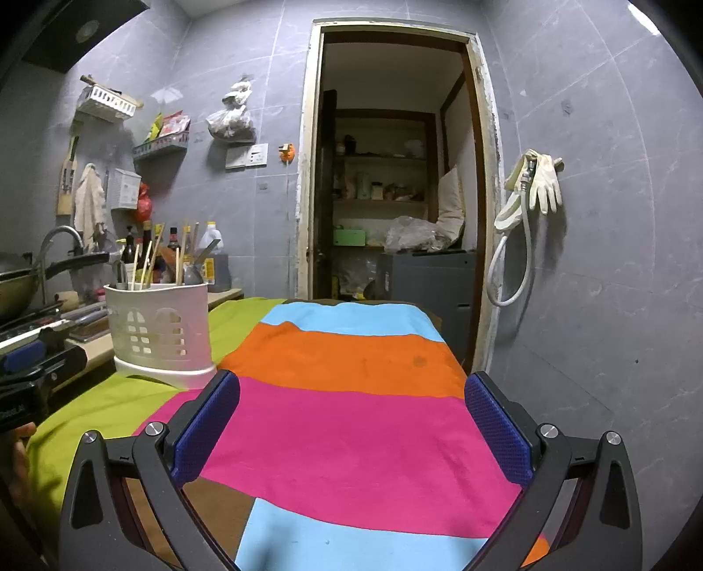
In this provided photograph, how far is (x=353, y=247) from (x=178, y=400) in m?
1.97

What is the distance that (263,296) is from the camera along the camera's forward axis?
0.96 metres

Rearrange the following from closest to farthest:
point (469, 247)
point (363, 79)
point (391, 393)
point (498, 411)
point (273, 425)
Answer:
point (498, 411) → point (273, 425) → point (391, 393) → point (469, 247) → point (363, 79)

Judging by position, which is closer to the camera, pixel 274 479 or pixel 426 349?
pixel 274 479

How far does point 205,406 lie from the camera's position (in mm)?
77

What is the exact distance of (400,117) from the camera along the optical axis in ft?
6.28

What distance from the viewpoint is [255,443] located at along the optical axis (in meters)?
0.20

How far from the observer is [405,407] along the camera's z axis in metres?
0.27

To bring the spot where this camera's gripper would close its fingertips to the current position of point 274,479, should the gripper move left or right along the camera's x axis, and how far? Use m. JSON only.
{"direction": "left", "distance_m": 0.056}

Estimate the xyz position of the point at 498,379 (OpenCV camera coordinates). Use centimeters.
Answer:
(62.4, 35.7, 96.0)

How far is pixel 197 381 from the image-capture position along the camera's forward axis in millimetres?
287

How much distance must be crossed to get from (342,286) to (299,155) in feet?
4.65

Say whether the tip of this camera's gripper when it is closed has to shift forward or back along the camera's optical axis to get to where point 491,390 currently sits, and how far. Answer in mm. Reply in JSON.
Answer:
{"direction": "back", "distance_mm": 43}

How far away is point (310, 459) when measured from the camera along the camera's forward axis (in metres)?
0.19

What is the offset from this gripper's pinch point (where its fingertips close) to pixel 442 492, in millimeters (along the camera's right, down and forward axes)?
(67, 108, 20)

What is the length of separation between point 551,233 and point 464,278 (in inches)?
24.83

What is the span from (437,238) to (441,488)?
4.360ft

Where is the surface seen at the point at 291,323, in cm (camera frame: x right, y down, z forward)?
(-10.8, 5.6, 50.5)

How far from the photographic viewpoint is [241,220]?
0.92 metres

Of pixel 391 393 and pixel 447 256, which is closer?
pixel 391 393

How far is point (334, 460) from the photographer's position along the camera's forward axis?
18.8 centimetres

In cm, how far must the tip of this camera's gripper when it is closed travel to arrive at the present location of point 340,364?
25.8

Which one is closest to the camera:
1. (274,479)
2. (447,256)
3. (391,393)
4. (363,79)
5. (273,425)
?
(274,479)

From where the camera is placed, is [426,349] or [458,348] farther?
[458,348]

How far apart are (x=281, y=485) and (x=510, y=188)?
1.01 meters

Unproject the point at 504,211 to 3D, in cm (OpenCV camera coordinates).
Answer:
(52.3, -27.5, 77.0)

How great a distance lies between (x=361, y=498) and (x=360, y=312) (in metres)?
0.46
